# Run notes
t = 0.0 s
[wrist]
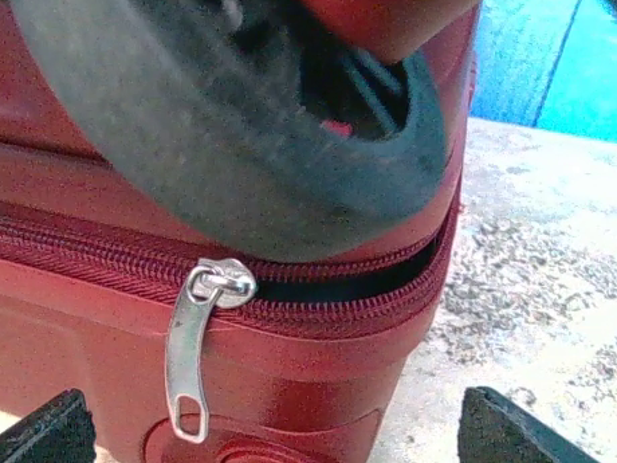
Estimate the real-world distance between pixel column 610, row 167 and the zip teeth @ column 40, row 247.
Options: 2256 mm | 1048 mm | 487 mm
487 mm
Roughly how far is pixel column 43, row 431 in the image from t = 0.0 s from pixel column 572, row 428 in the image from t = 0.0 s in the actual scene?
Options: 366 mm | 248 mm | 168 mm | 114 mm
248 mm
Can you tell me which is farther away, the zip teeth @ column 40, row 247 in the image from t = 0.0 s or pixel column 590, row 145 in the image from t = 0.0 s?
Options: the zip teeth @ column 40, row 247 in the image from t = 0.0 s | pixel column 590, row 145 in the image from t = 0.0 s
pixel column 590, row 145 in the image from t = 0.0 s
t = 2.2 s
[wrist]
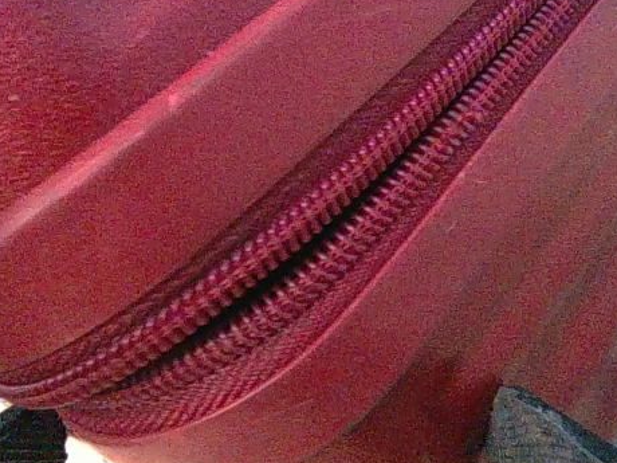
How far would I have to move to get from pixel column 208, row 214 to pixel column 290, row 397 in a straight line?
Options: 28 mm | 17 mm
28 mm
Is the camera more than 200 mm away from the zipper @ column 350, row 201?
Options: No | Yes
No
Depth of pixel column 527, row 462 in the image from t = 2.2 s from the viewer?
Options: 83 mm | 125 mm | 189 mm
83 mm
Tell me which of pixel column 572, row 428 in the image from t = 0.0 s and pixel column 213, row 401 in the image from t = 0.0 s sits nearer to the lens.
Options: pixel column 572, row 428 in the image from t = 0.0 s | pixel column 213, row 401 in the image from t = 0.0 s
pixel column 213, row 401 in the image from t = 0.0 s
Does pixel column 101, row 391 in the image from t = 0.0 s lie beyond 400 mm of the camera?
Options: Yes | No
No
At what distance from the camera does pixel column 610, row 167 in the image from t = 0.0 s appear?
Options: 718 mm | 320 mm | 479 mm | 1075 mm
479 mm
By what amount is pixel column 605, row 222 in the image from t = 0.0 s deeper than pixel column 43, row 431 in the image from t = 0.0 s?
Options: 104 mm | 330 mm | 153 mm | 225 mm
330 mm
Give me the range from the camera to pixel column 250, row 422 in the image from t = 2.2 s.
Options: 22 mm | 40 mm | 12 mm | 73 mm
73 mm
